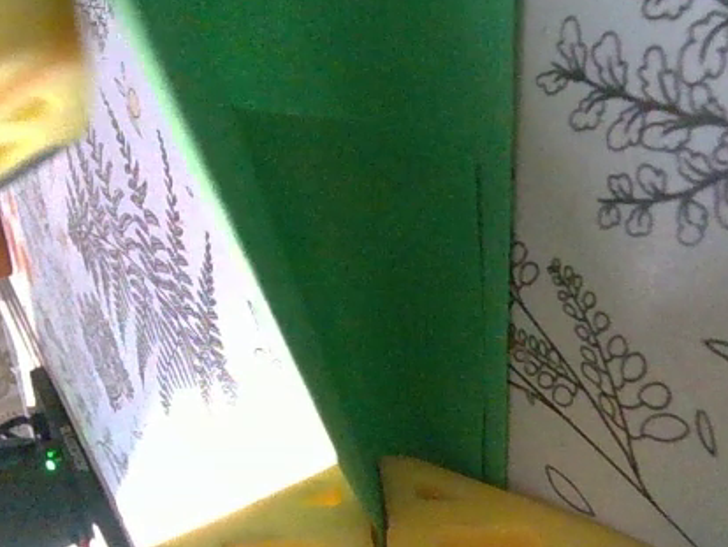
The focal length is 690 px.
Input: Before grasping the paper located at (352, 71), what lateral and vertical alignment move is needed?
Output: 0.3cm to the left / 5.6cm up
